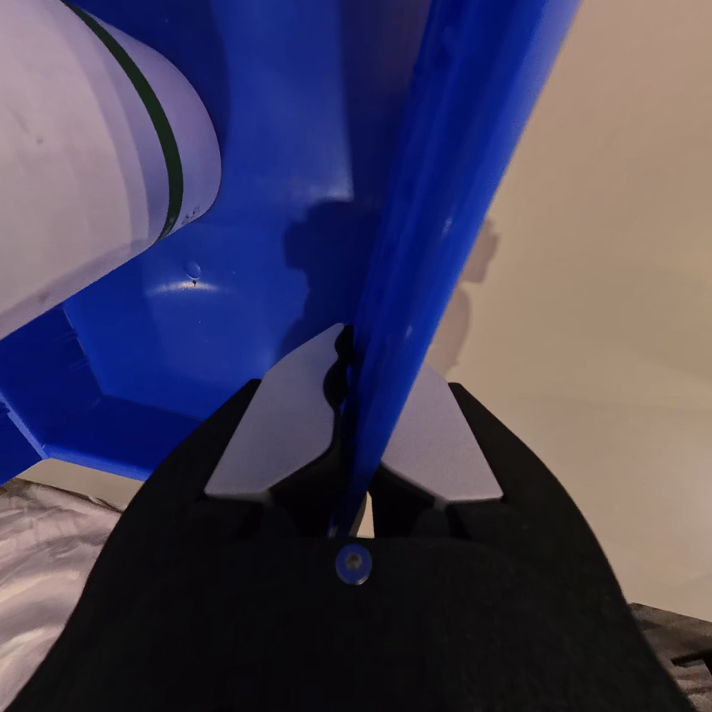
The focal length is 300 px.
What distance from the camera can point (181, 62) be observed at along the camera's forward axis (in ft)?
0.36

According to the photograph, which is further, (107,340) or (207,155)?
(107,340)

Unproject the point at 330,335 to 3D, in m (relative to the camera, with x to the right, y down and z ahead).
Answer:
(-0.010, -0.008, 0.116)

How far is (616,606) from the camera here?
4.8 cm

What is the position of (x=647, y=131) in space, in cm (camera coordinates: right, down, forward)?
(10.1, -7.8, 10.3)

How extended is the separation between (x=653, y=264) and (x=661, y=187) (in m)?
0.03

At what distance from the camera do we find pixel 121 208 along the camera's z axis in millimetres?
83

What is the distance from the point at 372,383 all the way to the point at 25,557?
0.59m

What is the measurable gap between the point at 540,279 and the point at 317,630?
0.15 metres

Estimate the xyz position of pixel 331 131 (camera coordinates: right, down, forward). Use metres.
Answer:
(-0.009, -0.087, 0.116)

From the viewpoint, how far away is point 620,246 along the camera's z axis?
0.409 feet

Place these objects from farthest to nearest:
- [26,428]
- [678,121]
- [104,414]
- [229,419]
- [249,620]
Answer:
[104,414] → [26,428] → [678,121] → [229,419] → [249,620]

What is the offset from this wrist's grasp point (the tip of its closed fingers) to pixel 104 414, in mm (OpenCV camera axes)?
(-188, 54, 80)

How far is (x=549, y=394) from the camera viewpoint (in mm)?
175

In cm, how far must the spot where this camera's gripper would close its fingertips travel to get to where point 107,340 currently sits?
17.4

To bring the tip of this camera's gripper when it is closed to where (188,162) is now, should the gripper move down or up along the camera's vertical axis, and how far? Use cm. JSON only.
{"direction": "up", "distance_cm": 5.9}

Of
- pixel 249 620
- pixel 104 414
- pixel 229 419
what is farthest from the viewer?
pixel 104 414

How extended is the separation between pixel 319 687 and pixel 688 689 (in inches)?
172.19

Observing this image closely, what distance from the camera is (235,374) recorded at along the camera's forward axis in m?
0.20

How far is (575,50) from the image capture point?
0.10 meters

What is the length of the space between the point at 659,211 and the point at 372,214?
112mm

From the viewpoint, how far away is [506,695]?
0.04 meters

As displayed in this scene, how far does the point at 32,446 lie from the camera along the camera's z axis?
194 millimetres

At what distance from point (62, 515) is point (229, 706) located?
55.3 centimetres

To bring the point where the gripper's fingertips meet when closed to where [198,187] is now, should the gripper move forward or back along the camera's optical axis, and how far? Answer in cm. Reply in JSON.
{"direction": "back", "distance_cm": 2.7}

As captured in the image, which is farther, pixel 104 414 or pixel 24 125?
pixel 104 414

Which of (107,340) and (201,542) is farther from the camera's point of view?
(107,340)
